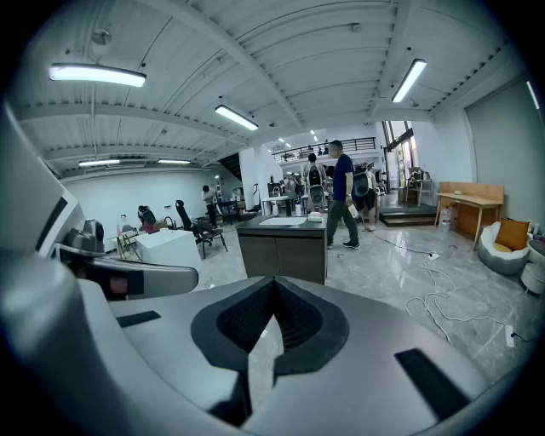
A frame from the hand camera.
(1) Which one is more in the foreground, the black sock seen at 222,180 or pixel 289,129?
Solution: Not in view
